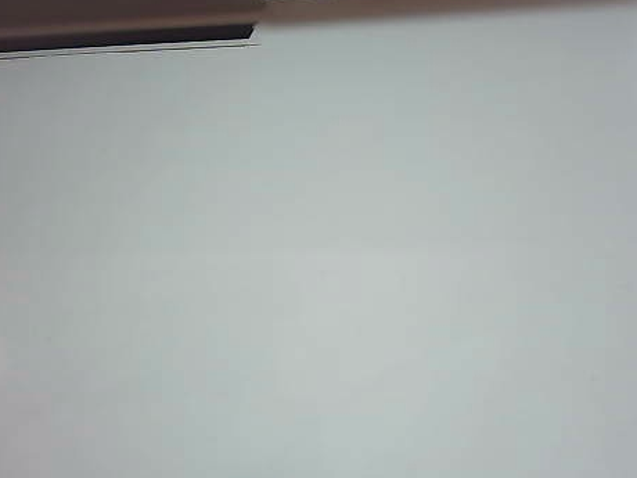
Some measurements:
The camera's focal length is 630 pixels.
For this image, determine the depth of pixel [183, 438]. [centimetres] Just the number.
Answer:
24.5
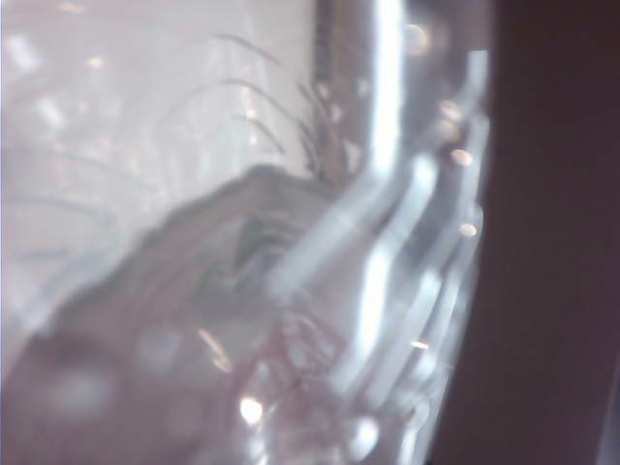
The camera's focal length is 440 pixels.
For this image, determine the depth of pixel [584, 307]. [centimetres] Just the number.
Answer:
49.1
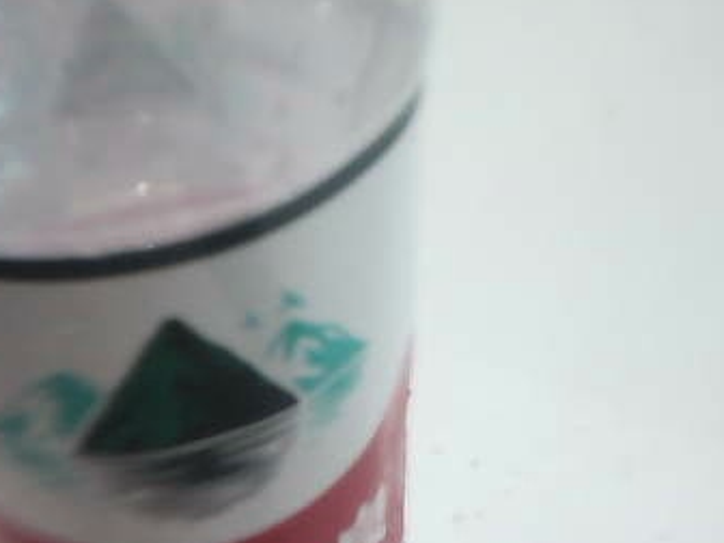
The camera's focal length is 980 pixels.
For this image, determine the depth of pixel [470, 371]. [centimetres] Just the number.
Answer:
23.8
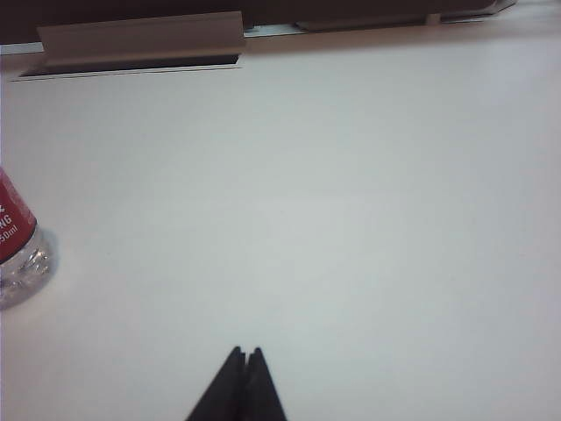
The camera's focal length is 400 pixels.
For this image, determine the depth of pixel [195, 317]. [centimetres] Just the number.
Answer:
24.8
